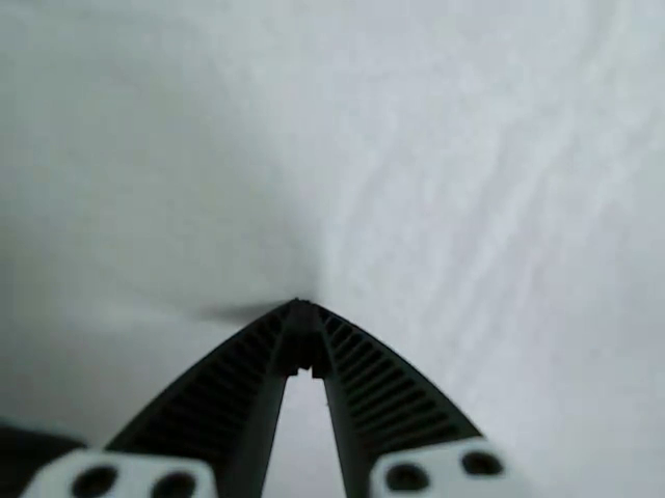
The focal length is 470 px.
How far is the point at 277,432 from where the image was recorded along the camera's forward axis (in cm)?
14.2

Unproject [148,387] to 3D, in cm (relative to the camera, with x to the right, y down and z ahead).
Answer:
(-5.1, 3.8, 13.0)

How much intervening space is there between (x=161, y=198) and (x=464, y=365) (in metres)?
0.091

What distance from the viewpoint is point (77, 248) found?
108 millimetres

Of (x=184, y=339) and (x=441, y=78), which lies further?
(x=184, y=339)

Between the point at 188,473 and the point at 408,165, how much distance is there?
7.2cm

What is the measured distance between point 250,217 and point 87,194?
0.035 metres

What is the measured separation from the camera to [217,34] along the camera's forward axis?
8.7cm

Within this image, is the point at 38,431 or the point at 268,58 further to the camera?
the point at 38,431

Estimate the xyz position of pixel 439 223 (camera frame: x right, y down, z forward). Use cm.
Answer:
(2.5, -0.6, 11.0)

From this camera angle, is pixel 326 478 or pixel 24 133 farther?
pixel 326 478

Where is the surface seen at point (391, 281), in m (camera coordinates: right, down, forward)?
(0.015, 0.008, 0.117)

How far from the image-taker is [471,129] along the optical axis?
99 millimetres

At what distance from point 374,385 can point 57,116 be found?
83 mm

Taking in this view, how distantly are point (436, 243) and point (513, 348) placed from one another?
1.64 inches

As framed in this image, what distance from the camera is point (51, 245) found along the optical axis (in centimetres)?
10.7

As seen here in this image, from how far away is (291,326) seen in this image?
11.2 cm

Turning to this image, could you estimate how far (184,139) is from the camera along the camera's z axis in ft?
0.317

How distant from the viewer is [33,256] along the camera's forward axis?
4.27 inches

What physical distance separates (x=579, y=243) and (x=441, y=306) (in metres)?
0.036

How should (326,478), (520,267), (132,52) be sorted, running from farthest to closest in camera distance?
(326,478) → (520,267) → (132,52)

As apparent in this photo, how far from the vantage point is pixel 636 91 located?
3.78 inches

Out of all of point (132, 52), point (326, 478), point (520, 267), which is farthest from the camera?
point (326, 478)
